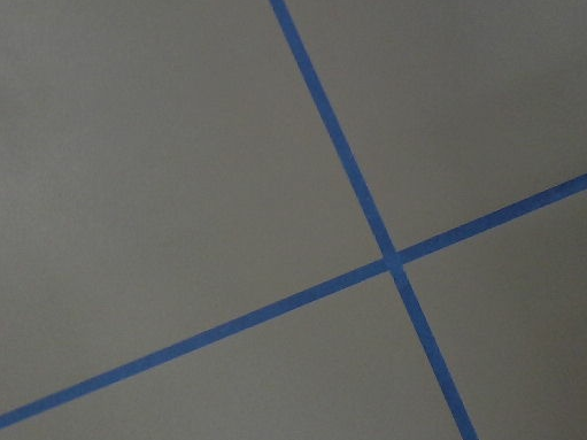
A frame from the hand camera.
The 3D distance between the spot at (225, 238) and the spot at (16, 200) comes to 17.0 centimeters.
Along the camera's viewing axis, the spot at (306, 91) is 39.2 centimeters out.
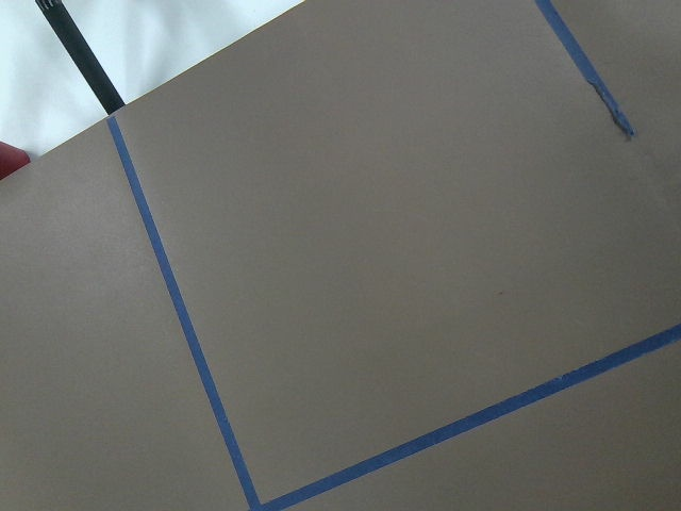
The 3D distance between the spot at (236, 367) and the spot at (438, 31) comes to 34.6 centimeters.
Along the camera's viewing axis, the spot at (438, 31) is 43.5 centimeters out.
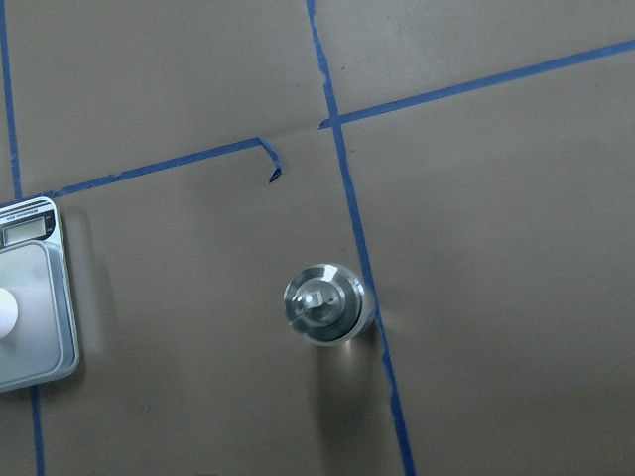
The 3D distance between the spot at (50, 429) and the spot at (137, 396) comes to 11.0 centimeters.
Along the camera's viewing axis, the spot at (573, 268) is 43.7 centimeters out.
